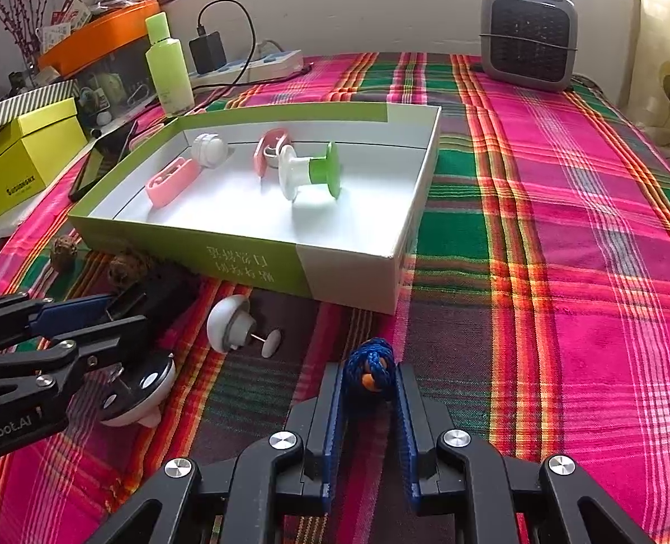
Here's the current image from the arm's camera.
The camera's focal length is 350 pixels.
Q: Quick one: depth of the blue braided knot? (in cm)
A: 11.0 cm
